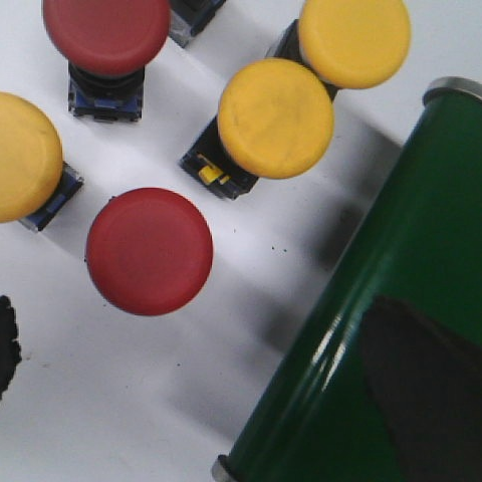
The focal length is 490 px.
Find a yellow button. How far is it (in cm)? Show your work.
Position in the image: (276, 110)
Endpoints: (275, 58), (275, 178)
Apparent span = 178 − 58 = 120 px
Real span ≈ 3.8 cm
Distance = focal length × real span ÷ apparent span = 490 × 3.8 ÷ 120 = 15.5 cm
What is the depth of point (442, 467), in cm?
7.7
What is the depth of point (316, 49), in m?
0.159
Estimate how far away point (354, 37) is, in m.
0.161
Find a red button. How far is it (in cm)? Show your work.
Position in the image: (149, 248)
Endpoints: (86, 251), (212, 251)
Apparent span = 212 − 86 = 126 px
Real span ≈ 3.7 cm
Distance = focal length × real span ÷ apparent span = 490 × 3.7 ÷ 126 = 14.4 cm
